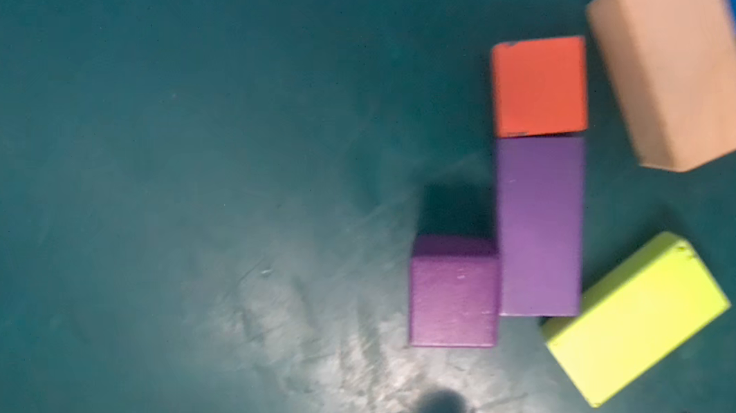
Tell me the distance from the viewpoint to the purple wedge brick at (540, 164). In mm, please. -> 161 mm
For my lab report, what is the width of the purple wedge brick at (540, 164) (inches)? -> 1.2 in
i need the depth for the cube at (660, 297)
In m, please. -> 0.165 m
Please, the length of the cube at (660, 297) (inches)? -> 2.4 in
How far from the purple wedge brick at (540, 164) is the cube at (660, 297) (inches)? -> 2.4 in
